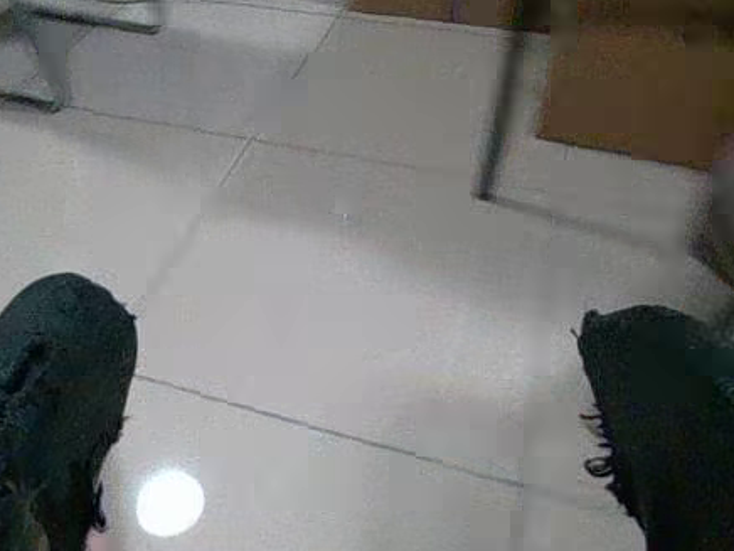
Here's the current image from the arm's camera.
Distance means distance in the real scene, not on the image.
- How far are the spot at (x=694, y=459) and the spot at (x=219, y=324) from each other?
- ~886 mm
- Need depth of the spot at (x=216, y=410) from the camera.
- ~843 mm
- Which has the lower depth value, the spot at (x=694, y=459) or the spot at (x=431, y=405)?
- the spot at (x=694, y=459)
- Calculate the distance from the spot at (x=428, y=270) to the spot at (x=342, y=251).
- ~131 mm
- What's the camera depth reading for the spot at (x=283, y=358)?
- ~898 mm
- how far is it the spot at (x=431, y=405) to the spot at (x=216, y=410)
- ~267 mm
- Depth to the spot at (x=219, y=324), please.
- ~930 mm
